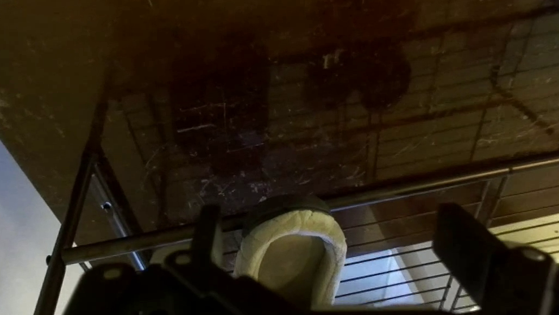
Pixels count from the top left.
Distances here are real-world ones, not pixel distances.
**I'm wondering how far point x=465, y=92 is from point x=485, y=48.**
5.5 cm

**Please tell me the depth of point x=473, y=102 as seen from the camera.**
50.2 cm

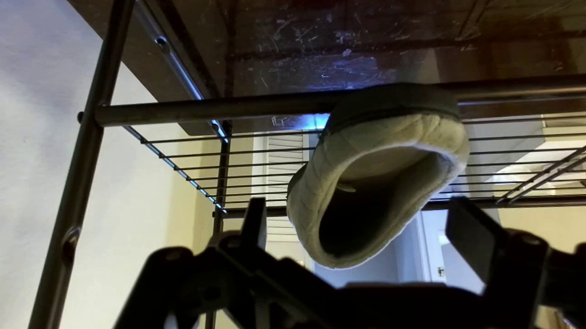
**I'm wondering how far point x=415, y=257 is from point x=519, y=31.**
164.7 cm

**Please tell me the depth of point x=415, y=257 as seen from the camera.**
181.4 cm

